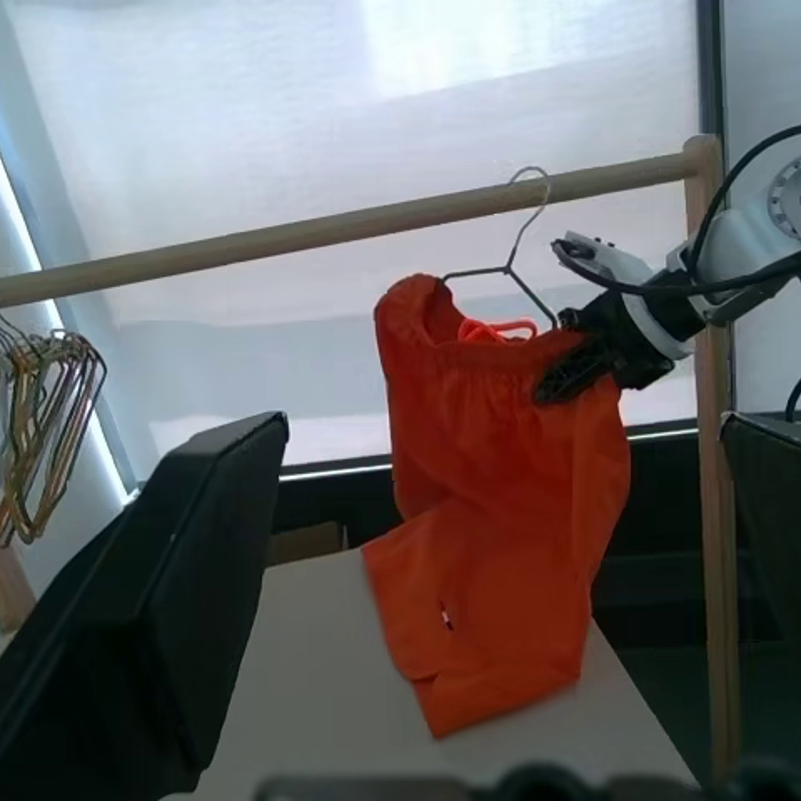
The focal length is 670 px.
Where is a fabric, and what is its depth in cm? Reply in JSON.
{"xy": [513, 488], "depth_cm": 58.4}
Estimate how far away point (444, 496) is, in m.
0.648
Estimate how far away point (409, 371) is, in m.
0.587
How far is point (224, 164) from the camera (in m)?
1.062
